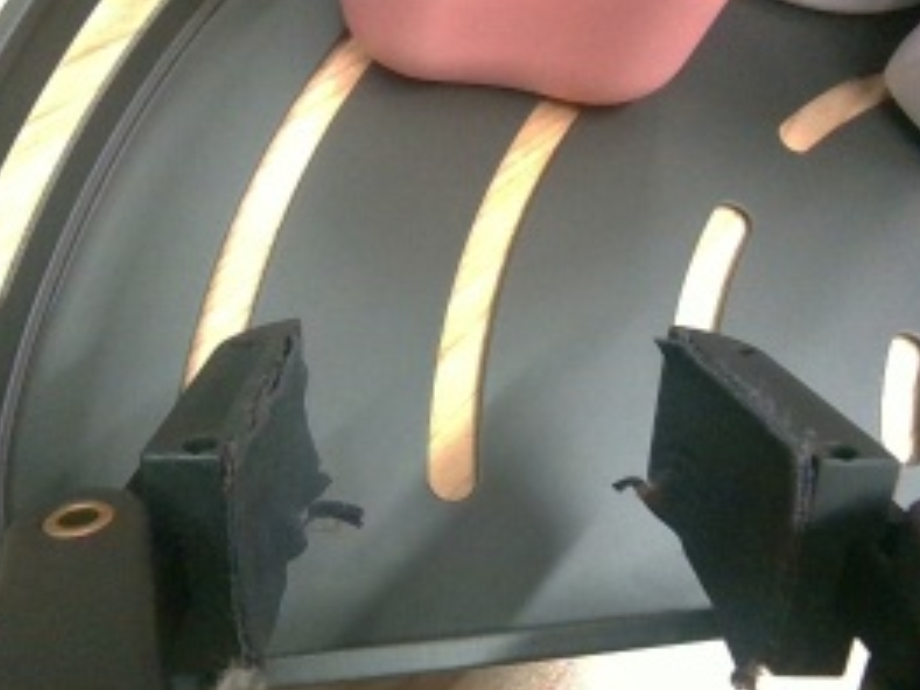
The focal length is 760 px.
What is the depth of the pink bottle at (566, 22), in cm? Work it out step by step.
Actual size ≈ 6.3 cm
Edge pixels: (348, 22), (711, 22)
Size in pixels = 711 − 348 = 363 px
Distance = focal length × actual size / size in pixels = 760 × 6.3 / 363 = 13.2 cm
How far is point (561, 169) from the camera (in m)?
0.146
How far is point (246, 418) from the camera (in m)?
0.075
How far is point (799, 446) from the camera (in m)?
0.070
